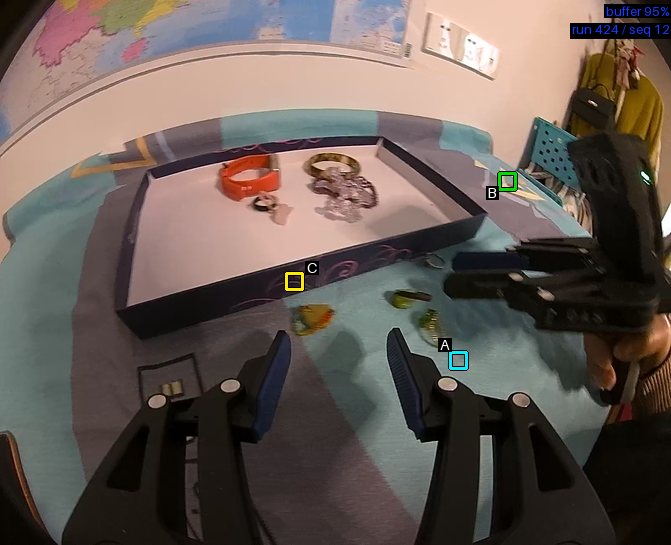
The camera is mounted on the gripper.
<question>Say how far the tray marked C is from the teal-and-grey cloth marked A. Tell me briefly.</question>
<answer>About 11.4 centimetres.</answer>
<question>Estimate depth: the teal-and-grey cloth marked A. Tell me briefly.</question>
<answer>14.3 centimetres or so.</answer>
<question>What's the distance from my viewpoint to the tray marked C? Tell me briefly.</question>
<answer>15.0 centimetres or so.</answer>
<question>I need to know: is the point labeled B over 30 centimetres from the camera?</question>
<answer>yes</answer>
